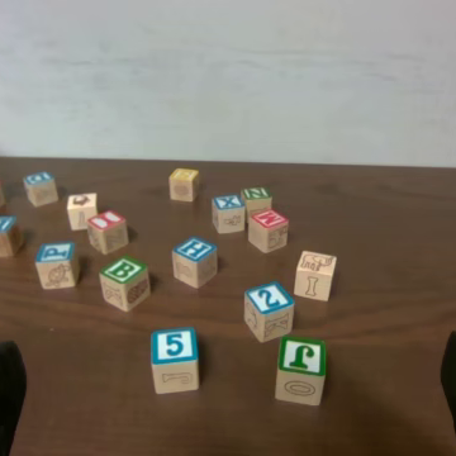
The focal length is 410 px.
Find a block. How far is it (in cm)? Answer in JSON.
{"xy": [174, 343], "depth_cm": 27.7}
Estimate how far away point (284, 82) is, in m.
0.552
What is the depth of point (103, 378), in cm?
29.0
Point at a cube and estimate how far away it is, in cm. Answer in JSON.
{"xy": [300, 360], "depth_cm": 26.5}
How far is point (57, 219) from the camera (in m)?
0.475
